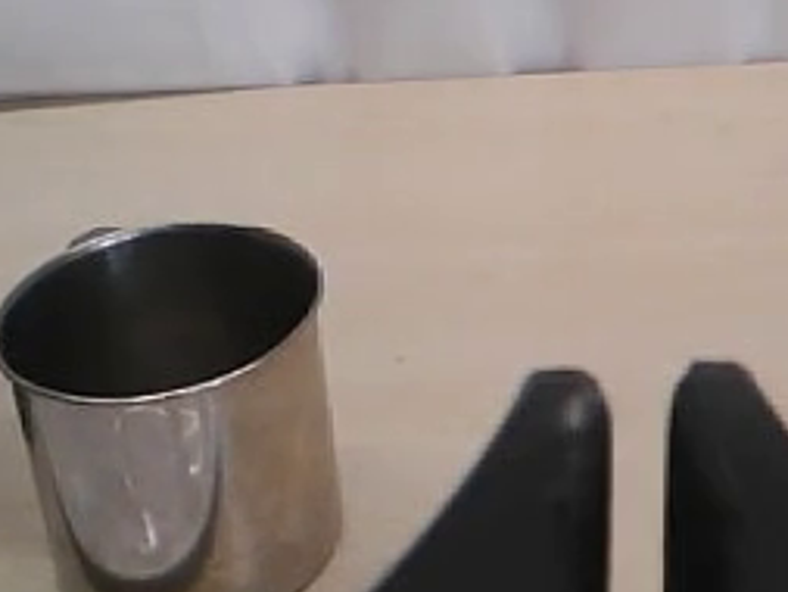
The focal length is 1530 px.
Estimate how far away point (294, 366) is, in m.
0.391
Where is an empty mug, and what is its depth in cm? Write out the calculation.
Location: (175, 434)
Edge pixels: (24, 445), (332, 419)
Span in the image = √((332 - 24)² + (445 - 419)²) = 309 px
Actual span ≈ 7.7 cm
Distance from the camera = focal length × actual span / span in the image = 1530 × 7.7 / 309 = 38.1 cm
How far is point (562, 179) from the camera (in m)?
0.632
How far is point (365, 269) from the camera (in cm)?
57.0
